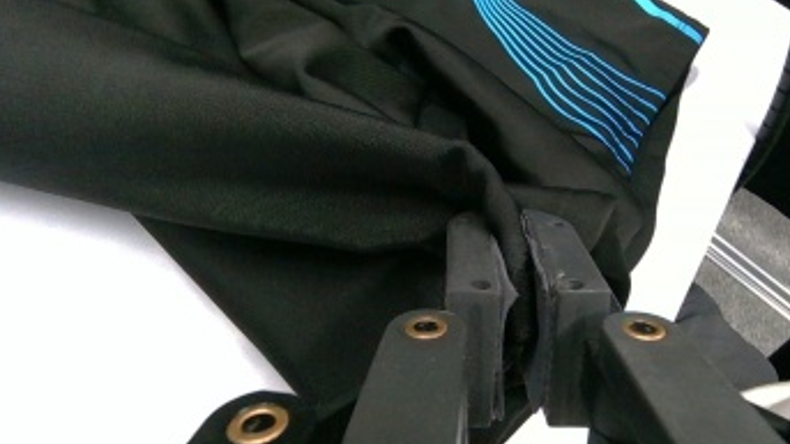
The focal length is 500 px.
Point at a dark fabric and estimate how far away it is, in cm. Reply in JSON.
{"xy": [291, 111], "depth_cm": 12.3}
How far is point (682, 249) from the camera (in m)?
0.21
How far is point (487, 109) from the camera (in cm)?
16.9
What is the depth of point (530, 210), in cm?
13.8
